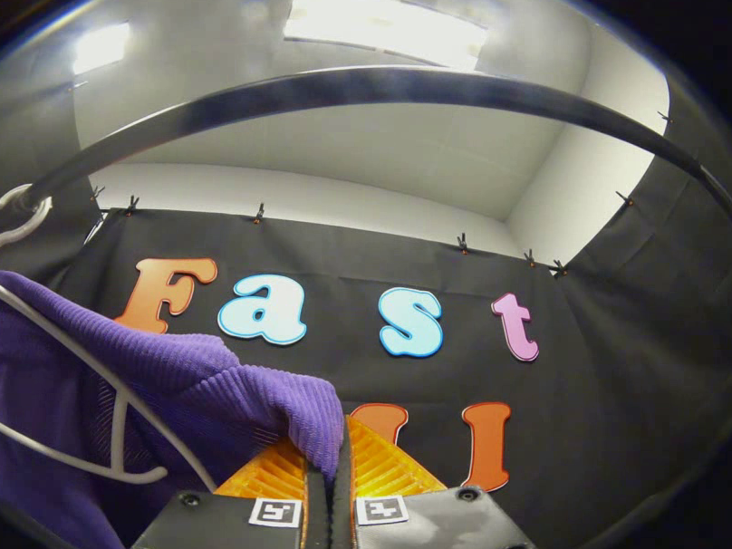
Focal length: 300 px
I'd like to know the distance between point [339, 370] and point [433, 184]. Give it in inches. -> 70.4 inches
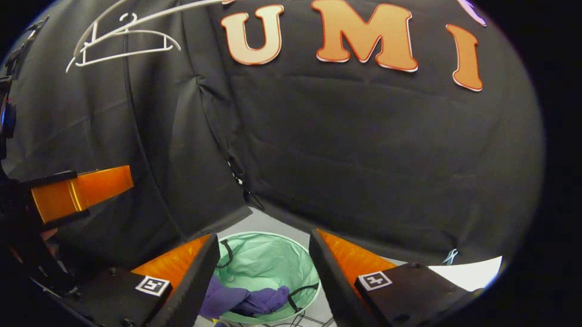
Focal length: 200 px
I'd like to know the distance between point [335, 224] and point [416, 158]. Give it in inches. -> 24.4 inches
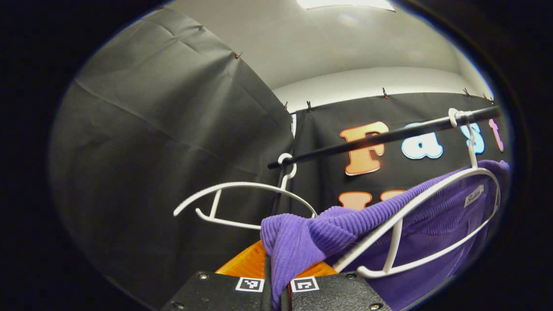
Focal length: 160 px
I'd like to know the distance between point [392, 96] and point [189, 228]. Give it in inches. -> 52.0 inches
